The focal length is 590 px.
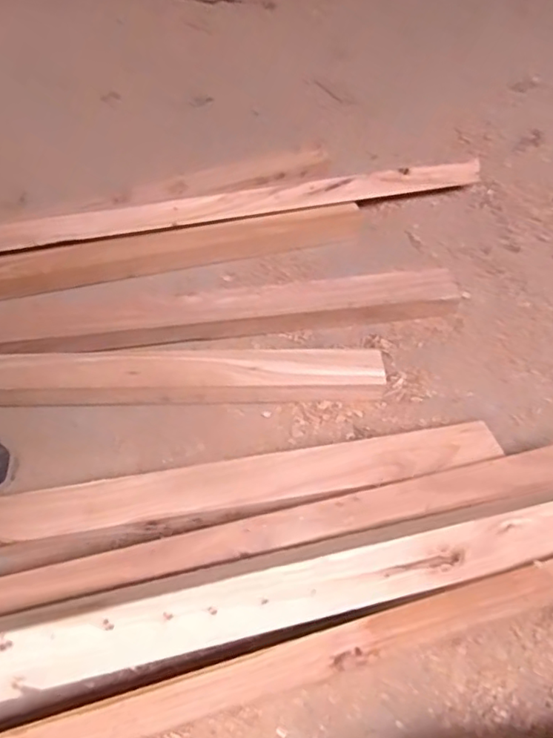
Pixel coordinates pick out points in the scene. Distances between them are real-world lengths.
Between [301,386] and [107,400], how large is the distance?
0.844 ft

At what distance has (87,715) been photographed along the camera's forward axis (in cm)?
51.2

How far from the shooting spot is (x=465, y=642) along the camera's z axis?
24.57 inches

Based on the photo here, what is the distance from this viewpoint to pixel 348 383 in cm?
78.3

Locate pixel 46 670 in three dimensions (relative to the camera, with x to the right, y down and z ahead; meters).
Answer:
(-0.207, 0.271, 0.500)

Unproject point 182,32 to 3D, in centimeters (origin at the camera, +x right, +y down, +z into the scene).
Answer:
(-24.7, -86.4, 152.9)

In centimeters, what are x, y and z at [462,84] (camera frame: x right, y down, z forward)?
(42.4, -66.0, 146.5)

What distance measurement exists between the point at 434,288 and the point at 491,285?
12.5cm

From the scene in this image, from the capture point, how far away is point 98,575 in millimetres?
575

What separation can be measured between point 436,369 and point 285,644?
0.439 meters

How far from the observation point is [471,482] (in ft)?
2.196

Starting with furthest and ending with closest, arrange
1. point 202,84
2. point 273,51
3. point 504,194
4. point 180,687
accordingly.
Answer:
1. point 273,51
2. point 202,84
3. point 504,194
4. point 180,687

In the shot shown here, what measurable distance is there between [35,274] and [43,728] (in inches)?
24.67

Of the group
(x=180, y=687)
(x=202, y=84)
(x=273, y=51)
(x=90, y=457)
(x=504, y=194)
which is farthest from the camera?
(x=273, y=51)

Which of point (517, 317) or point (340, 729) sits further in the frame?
point (517, 317)

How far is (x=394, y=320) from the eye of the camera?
89.1cm

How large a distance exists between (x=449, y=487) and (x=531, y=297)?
40.9cm

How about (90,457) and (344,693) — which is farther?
(90,457)

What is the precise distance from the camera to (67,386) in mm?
749

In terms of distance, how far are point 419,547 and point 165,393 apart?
361 mm

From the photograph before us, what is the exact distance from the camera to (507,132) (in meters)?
1.222

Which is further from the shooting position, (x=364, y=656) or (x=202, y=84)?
(x=202, y=84)

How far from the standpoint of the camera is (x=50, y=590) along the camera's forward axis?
1.841 ft
